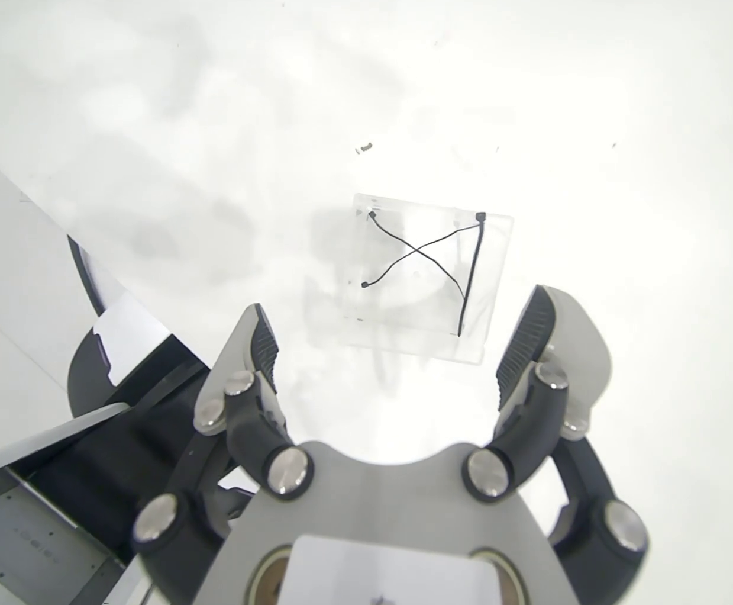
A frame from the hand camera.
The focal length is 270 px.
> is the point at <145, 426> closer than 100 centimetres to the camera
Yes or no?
Yes
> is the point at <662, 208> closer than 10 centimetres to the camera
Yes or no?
No
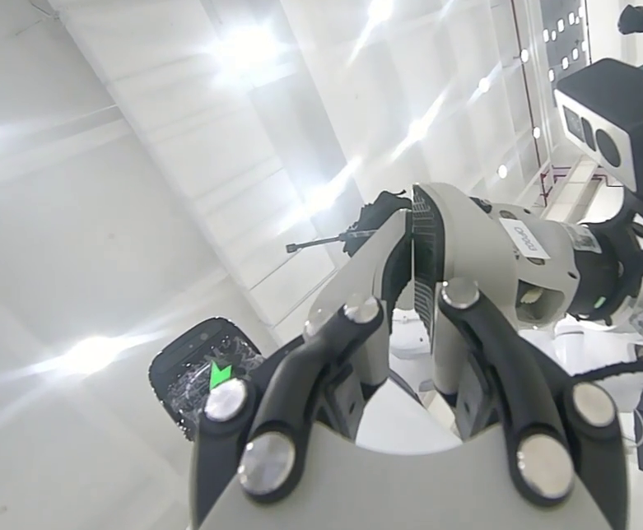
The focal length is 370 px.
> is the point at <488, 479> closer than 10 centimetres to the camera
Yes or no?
Yes
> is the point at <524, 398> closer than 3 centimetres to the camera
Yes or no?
No
